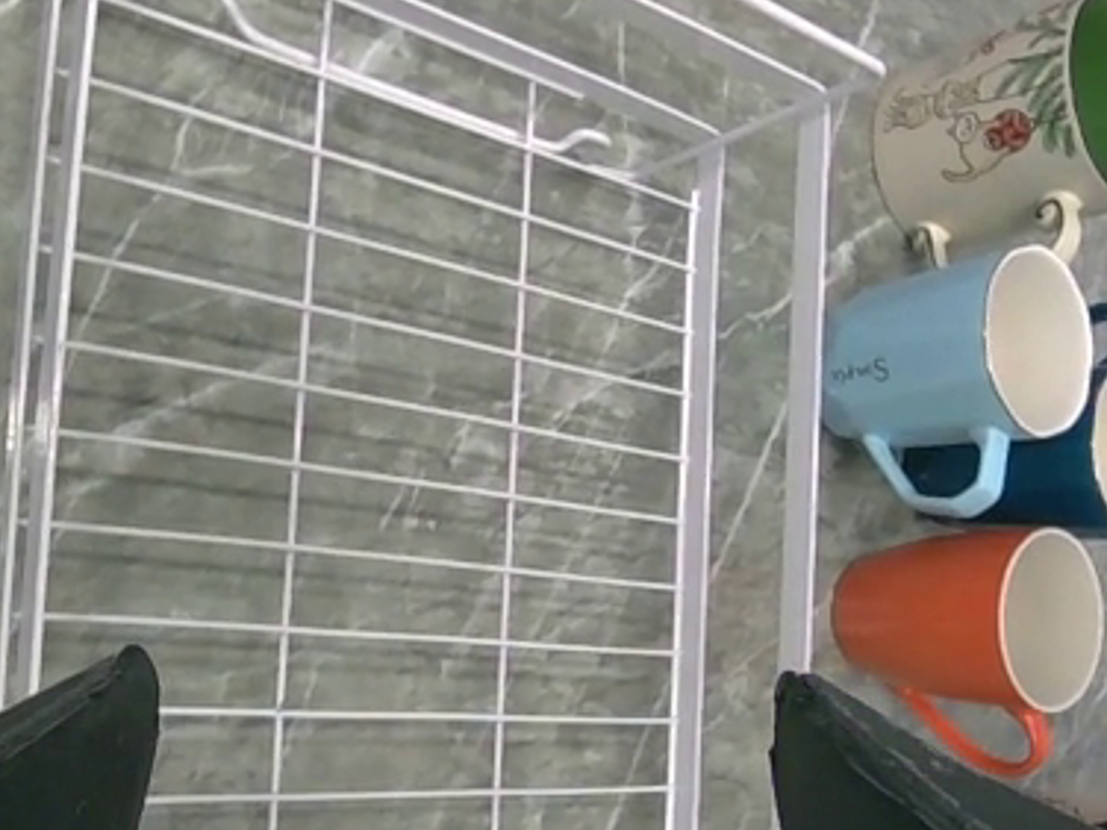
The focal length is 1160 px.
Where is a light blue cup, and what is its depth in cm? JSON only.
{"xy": [973, 351], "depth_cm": 47.5}
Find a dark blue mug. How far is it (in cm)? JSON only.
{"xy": [1105, 478], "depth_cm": 53.4}
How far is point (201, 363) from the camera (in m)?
0.399
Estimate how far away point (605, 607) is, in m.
0.498
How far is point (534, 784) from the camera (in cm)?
47.6
